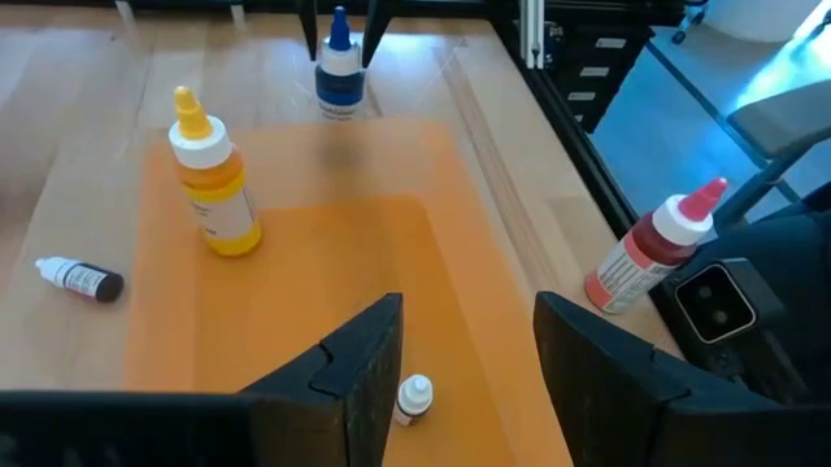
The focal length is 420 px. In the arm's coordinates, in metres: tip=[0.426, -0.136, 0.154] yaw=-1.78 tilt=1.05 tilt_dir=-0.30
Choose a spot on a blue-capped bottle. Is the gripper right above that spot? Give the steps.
Blue-capped bottle: pixel (338, 81)
Where the gripper would land: (391, 453)
Error right in the picture ≈ -0.057 m
Error up in the picture ≈ 0.214 m
Picture right, in the arm's axes = (cos(yaw), sin(yaw)) = (cos(-1.78), sin(-1.78)) = (-0.208, -0.978)
Picture up, in the arm's axes = (-sin(yaw), cos(yaw)) = (0.978, -0.208)
Move = error right * picture right + error up * picture up = -0.057 * (-0.208, -0.978) + 0.214 * (0.978, -0.208) = (0.221, 0.011) m
Target = tip + move = (0.426, -0.136) + (0.221, 0.011) = (0.647, -0.125) m
Length of the move = sqrt(0.221^2 + 0.011^2) = 0.221 m
Lined up (within 0.02 m)? 0.221 >= 0.02, so no
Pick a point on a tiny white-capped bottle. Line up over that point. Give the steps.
Tiny white-capped bottle: pixel (413, 396)
Where the gripper would land: (391, 453)
Error right in the picture ≈ 0.005 m
Error up in the picture ≈ 0.018 m
Picture right, in the arm's axes = (cos(yaw), sin(yaw)) = (cos(-1.78), sin(-1.78)) = (-0.208, -0.978)
Picture up, in the arm's axes = (-sin(yaw), cos(yaw)) = (0.978, -0.208)
Move = error right * picture right + error up * picture up = 0.005 * (-0.208, -0.978) + 0.018 * (0.978, -0.208) = (0.017, -0.009) m
Target = tip + move = (0.426, -0.136) + (0.017, -0.009) = (0.443, -0.145) m
Length of the move = sqrt(0.017^2 + (-0.009)^2) = 0.019 m
Lined up to begin with (within 0.02 m)? 0.019 < 0.02, so yes
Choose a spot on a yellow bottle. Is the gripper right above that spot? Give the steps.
Yellow bottle: pixel (213, 182)
Where the gripper would land: (391, 453)
Error right in the picture ≈ -0.111 m
Error up in the picture ≈ 0.111 m
Picture right, in the arm's axes = (cos(yaw), sin(yaw)) = (cos(-1.78), sin(-1.78)) = (-0.208, -0.978)
Picture up, in the arm's axes = (-sin(yaw), cos(yaw)) = (0.978, -0.208)
Move = error right * picture right + error up * picture up = -0.111 * (-0.208, -0.978) + 0.111 * (0.978, -0.208) = (0.132, 0.085) m
Target = tip + move = (0.426, -0.136) + (0.132, 0.085) = (0.558, -0.051) m
Length of the move = sqrt(0.132^2 + 0.085^2) = 0.157 m
Lined up (within 0.02 m)? 0.157 >= 0.02, so no
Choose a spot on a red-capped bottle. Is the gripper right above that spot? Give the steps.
Red-capped bottle: pixel (649, 253)
Where the gripper would land: (391, 453)
Error right in the picture ≈ 0.144 m
Error up in the picture ≈ 0.099 m
Picture right, in the arm's axes = (cos(yaw), sin(yaw)) = (cos(-1.78), sin(-1.78)) = (-0.208, -0.978)
Picture up, in the arm's axes = (-sin(yaw), cos(yaw)) = (0.978, -0.208)
Move = error right * picture right + error up * picture up = 0.144 * (-0.208, -0.978) + 0.099 * (0.978, -0.208) = (0.067, -0.161) m
Target = tip + move = (0.426, -0.136) + (0.067, -0.161) = (0.493, -0.297) m
Length of the move = sqrt(0.067^2 + (-0.161)^2) = 0.174 m
Lined up (within 0.02 m)? 0.174 >= 0.02, so no
